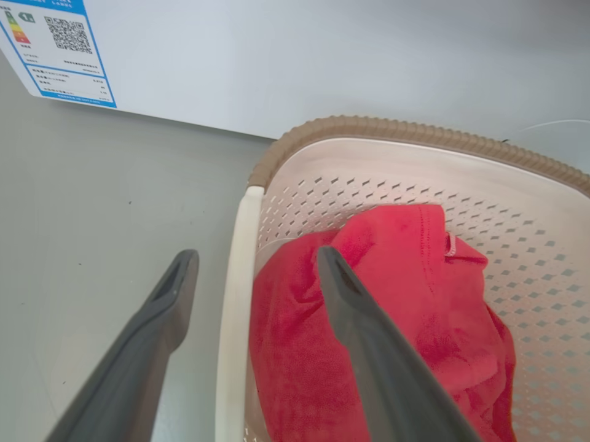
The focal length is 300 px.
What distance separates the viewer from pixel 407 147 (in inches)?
7.43

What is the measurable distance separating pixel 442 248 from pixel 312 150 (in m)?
0.140

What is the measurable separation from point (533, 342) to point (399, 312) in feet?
0.577

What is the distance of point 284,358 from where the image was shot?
8.04 inches

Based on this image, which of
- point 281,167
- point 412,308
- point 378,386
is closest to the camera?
point 378,386

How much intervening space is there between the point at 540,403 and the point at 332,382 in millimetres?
220

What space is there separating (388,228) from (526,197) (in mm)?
105

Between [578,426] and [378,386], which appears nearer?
[378,386]

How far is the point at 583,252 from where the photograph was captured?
0.794ft

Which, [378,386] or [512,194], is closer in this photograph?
[378,386]

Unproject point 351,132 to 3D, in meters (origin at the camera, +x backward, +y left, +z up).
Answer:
(-0.170, -0.031, 0.050)

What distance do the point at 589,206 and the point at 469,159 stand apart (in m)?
0.100

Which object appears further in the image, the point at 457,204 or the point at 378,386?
the point at 457,204

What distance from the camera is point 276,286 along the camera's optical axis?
0.736 ft

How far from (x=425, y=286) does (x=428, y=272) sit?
0.50 inches

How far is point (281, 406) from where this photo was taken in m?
0.196

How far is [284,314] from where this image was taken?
212 mm

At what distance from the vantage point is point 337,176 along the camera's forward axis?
20.7cm

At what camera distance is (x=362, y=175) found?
21.0 cm

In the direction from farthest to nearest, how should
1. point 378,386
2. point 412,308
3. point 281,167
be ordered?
point 412,308, point 281,167, point 378,386

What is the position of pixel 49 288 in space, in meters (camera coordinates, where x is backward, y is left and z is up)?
(-0.187, 0.170, -0.048)

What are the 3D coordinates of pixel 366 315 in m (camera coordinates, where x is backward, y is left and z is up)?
(-0.073, -0.017, -0.023)

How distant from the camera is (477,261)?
26.9 cm
